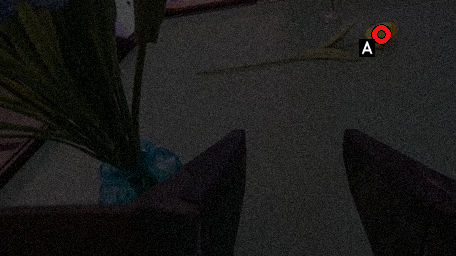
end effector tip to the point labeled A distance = 394 mm.
